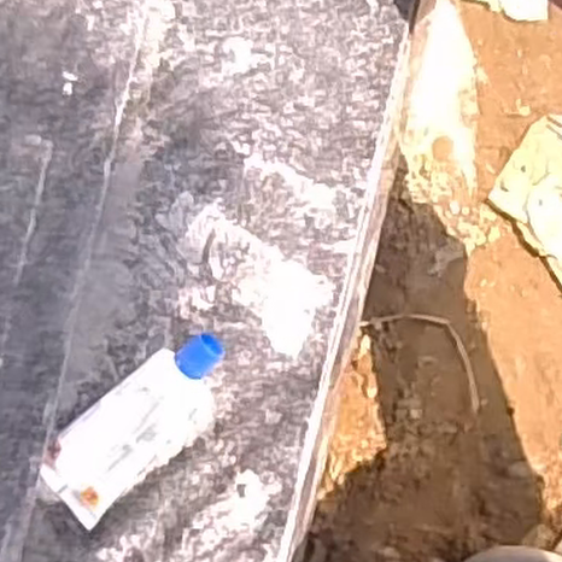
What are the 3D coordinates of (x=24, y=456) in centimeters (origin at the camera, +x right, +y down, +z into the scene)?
(-12.1, 8.3, 44.6)

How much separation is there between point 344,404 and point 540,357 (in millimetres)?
129

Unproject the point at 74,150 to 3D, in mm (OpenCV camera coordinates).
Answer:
(-98, -63, 441)

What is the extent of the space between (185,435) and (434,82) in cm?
28.1

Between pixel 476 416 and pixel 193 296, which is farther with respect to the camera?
pixel 476 416

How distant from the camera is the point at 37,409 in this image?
0.45 metres

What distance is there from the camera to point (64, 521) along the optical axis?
462mm

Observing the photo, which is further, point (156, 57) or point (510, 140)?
point (510, 140)

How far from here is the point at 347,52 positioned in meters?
0.44

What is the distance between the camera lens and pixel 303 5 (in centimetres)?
44.3

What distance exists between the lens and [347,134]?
1.436ft

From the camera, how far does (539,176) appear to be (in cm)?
57.2

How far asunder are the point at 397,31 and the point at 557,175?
18.7 cm

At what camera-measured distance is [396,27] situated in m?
0.43

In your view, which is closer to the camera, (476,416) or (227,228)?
(227,228)

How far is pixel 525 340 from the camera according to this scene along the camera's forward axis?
0.57m

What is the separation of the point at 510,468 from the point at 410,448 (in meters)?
0.07

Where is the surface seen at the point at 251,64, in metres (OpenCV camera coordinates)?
(-0.014, -0.107, 0.448)

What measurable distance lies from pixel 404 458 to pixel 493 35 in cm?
27.8

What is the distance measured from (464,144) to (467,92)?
34 mm

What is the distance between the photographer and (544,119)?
22.49 inches
